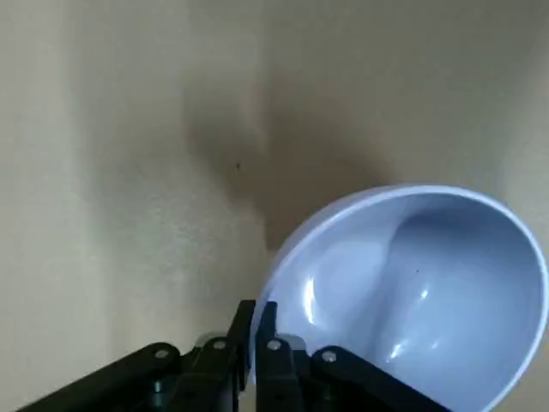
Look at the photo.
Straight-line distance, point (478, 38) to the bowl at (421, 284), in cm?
12.8 cm
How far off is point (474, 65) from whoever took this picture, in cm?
16.4 cm
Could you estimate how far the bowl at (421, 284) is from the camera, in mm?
183 mm
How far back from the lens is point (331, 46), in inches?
6.2 in
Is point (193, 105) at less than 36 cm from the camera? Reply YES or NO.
YES
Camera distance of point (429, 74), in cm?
16.5 cm
